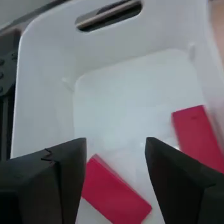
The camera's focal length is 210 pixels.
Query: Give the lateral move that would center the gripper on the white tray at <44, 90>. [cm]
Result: 5.6 left
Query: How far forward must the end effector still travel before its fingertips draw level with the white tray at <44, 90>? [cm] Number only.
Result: 7.7
